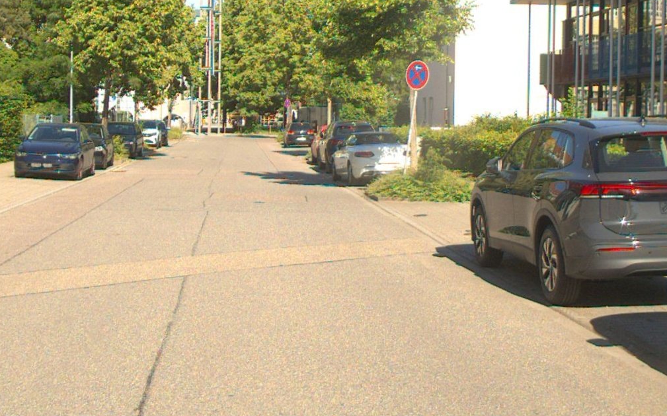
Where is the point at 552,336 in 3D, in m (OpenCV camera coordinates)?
(1.68, 0.94, 8.40)

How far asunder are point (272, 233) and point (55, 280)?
18.3ft

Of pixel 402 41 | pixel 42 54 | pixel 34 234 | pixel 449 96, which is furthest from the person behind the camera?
pixel 449 96

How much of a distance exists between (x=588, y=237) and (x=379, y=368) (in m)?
3.10

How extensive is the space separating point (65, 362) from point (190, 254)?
6.06m

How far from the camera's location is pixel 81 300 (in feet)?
31.0

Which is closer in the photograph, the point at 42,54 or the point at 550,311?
the point at 550,311

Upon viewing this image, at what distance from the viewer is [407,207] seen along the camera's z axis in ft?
68.7

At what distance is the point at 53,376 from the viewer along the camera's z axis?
6603 mm

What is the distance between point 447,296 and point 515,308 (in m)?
0.80

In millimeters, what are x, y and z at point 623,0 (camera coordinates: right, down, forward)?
(10091, -6910, 37319)

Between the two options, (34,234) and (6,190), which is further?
(6,190)

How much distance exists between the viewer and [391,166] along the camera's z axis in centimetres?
2784

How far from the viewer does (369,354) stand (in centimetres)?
751

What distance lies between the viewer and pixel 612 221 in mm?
9229

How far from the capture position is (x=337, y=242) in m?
14.7

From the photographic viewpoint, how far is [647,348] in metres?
8.02

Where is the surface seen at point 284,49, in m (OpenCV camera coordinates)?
(-3.61, -11.24, 78.58)

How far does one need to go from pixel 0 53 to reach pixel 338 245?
40.8 meters

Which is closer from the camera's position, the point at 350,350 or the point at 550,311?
the point at 350,350

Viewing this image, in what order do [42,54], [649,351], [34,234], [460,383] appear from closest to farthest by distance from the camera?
1. [460,383]
2. [649,351]
3. [34,234]
4. [42,54]

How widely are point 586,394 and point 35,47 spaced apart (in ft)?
177

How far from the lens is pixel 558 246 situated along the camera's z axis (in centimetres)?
956
